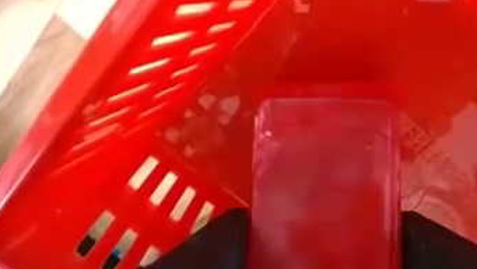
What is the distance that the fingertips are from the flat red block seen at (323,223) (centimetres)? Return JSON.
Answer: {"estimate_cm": 1.4}
